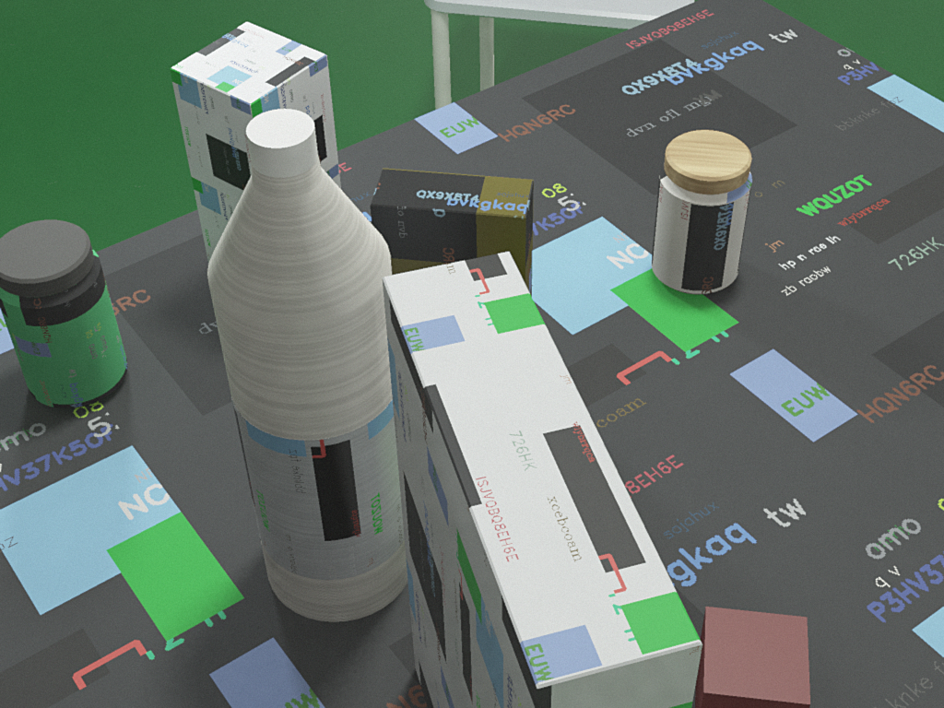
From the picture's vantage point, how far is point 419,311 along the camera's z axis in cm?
54.7

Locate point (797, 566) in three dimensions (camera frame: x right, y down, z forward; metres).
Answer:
(0.193, 0.126, 0.809)

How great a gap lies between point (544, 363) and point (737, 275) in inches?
19.60

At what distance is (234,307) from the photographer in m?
0.632

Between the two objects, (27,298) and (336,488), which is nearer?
(336,488)

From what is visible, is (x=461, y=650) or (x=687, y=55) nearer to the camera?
(x=461, y=650)

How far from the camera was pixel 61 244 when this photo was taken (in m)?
0.857

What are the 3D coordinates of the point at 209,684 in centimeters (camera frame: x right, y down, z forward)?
(-14.6, 18.4, 75.8)

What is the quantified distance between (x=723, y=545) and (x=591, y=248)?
288 mm

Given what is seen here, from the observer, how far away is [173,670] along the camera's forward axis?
76.5 cm

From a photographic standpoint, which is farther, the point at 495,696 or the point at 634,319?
the point at 634,319

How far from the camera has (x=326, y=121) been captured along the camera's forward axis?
35.76 inches

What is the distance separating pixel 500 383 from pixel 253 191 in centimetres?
17.1

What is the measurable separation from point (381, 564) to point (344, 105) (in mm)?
2151

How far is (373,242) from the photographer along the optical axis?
0.647m

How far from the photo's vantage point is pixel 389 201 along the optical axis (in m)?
0.800

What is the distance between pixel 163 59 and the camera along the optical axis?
9.691 feet
